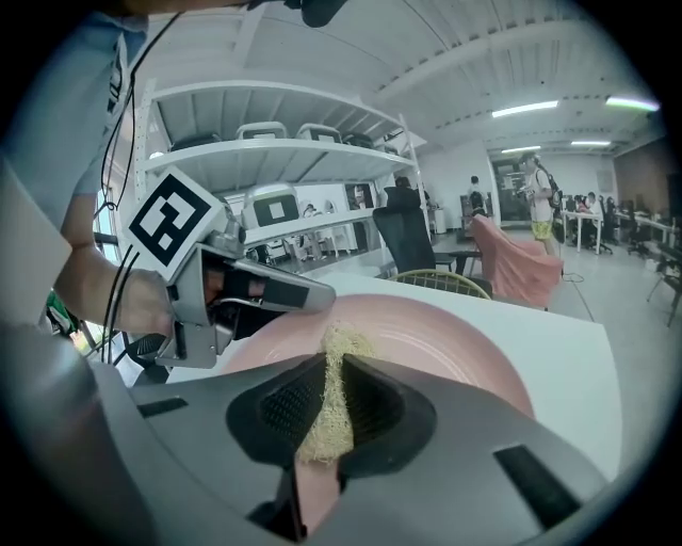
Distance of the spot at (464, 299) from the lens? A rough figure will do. About 28 centimeters from the camera.
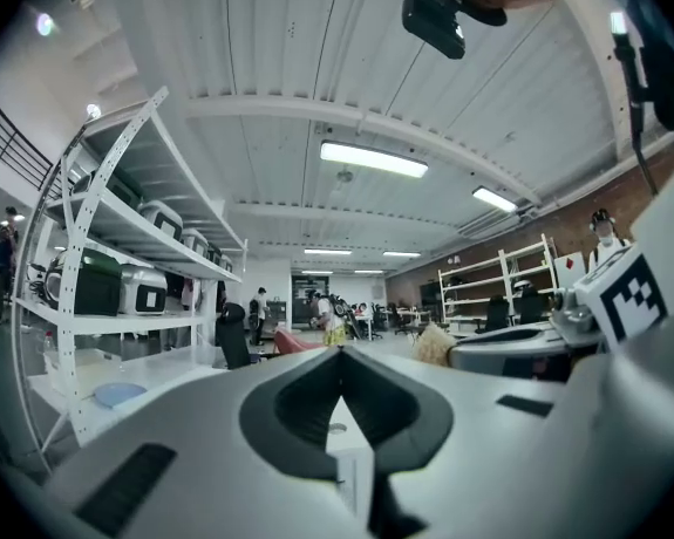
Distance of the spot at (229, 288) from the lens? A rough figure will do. About 517 centimeters from the camera.
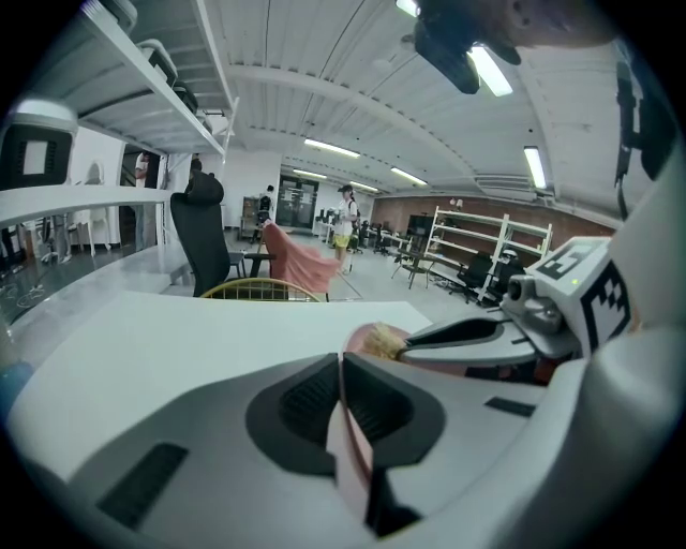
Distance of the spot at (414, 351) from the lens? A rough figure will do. About 12 centimeters from the camera.
